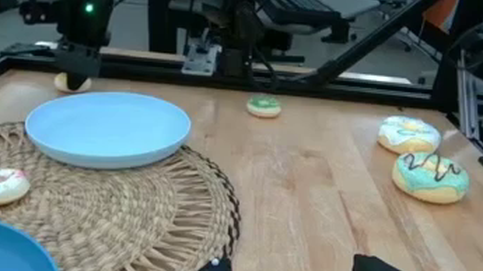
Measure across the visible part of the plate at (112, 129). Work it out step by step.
Real span ≈ 17.9 cm
Edge pixels: (25, 130), (189, 130)
Span in pixels = 189 - 25 = 164 px
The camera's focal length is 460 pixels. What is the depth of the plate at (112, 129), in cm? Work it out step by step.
Distance = focal length · real span / span in pixels = 460 · 17.9 / 164 = 50.2 cm
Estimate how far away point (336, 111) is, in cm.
70.9
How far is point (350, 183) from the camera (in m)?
0.51
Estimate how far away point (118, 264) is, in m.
0.35
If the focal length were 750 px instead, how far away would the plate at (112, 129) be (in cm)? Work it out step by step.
Distance = focal length · real span / span in pixels = 750 · 17.9 / 164 = 81.9 cm
